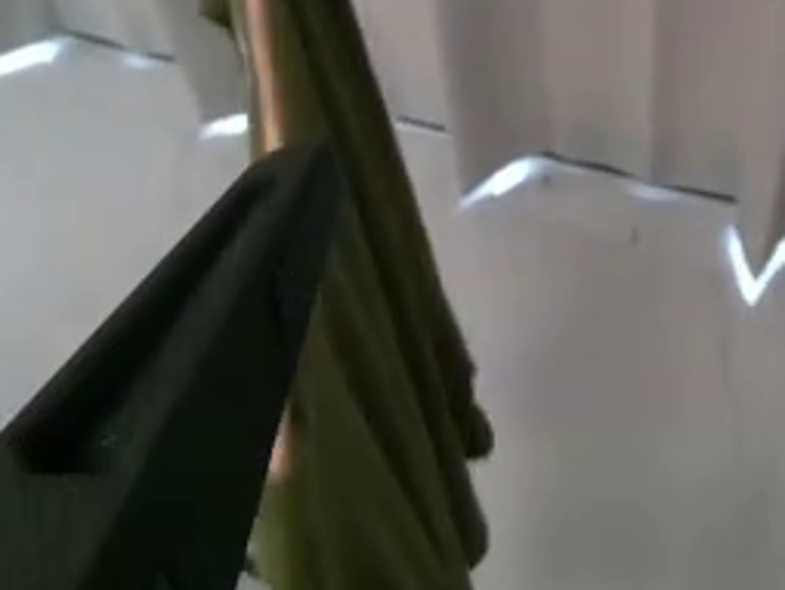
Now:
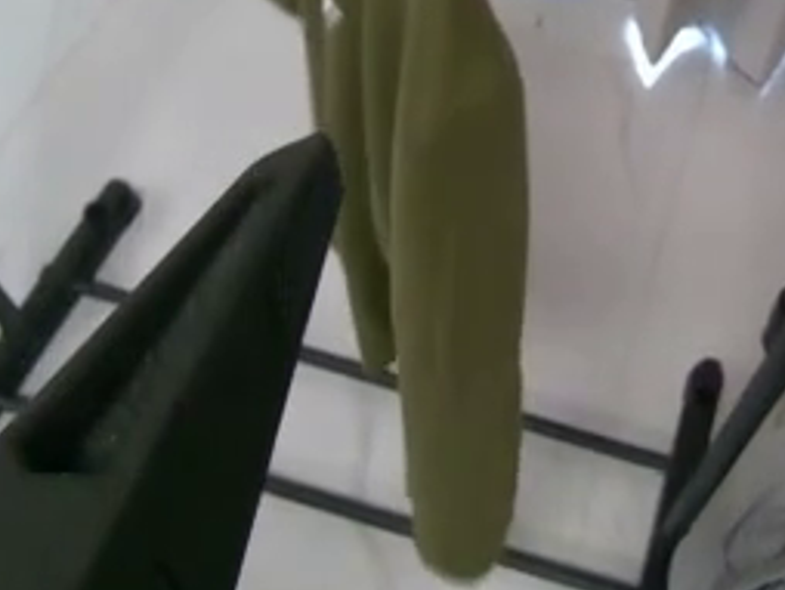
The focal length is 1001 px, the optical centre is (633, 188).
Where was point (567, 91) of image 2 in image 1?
[663, 307]
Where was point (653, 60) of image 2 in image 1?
[755, 272]
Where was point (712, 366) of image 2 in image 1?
out of view
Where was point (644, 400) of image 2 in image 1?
out of view
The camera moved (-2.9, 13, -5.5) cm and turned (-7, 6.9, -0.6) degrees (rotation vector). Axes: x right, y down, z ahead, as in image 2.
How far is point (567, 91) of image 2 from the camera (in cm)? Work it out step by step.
Same point in image 1: (663, 307)
Lens distortion: small
Corrected for the turn = (663, 307) rotated by (7, -6.9, 0.6) degrees = (542, 184)
Shift in y = 184 - 91 = 93 px
Pixels from centre = 184 - 188 = -4 px
Depth = (focal length × move down - pixels from centre × move ahead) / shift = (1001 × 13 - (-4) × (-5.5)) / 93 = (13013 - 22) / 93 = 12991 / 93 = 139.7 cm
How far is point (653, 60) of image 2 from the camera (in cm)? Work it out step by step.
Same point in image 1: (755, 272)
Lens distortion: small
Corrected for the turn = (755, 272) rotated by (7, -6.9, 0.6) degrees = (633, 150)
Shift in y = 150 - 60 = 90 px
Pixels from centre = 150 - 188 = -38 px
Depth = (focal length × move down - pixels from centre × move ahead) / shift = (1001 × 13 - (-38) × (-5.5)) / 90 = (13013 - 209) / 90 = 12804 / 90 = 142.3 cm
